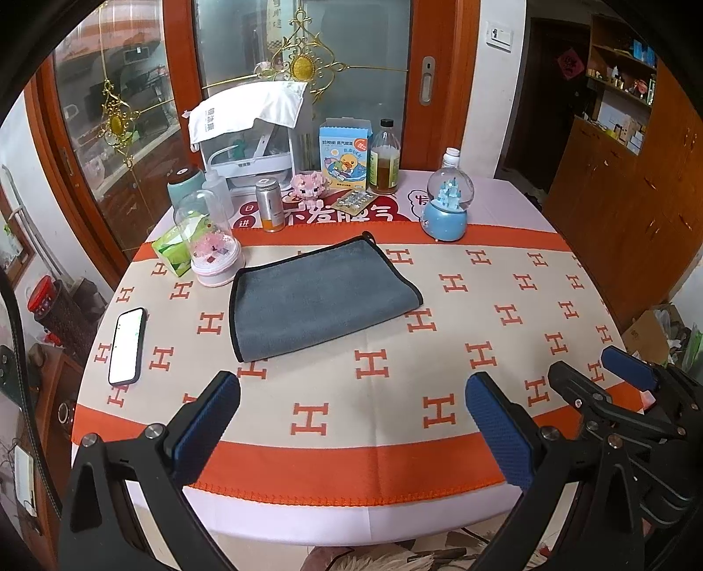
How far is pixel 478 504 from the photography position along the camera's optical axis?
0.24 metres

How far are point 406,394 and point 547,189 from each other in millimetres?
3119

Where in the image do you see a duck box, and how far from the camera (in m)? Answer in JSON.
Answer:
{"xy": [345, 153], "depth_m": 0.609}

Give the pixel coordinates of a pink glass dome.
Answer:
(211, 246)

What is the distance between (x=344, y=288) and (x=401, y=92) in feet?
2.08

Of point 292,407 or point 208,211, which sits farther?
point 208,211

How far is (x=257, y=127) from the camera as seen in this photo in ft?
1.74

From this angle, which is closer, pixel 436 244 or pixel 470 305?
pixel 470 305

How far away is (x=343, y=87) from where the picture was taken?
23.77 inches

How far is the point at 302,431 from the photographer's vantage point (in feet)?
1.03

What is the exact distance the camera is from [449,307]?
441mm

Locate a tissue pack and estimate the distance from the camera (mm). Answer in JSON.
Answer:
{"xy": [169, 250], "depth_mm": 446}

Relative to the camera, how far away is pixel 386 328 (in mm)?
415

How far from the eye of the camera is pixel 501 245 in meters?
0.55

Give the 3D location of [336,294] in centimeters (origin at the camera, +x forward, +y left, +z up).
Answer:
(43.9, 2.1, 0.4)

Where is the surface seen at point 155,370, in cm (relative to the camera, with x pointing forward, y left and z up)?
(35.4, 32.3, -12.1)

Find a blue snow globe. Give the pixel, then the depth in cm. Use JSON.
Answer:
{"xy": [446, 206], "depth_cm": 50.6}

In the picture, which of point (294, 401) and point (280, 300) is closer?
point (294, 401)

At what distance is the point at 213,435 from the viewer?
0.08 m

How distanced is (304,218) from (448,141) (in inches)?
20.81

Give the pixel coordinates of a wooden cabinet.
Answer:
(637, 197)

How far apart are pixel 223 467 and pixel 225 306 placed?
0.884 ft

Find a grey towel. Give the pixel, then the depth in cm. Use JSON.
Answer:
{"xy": [319, 296], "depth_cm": 43.8}
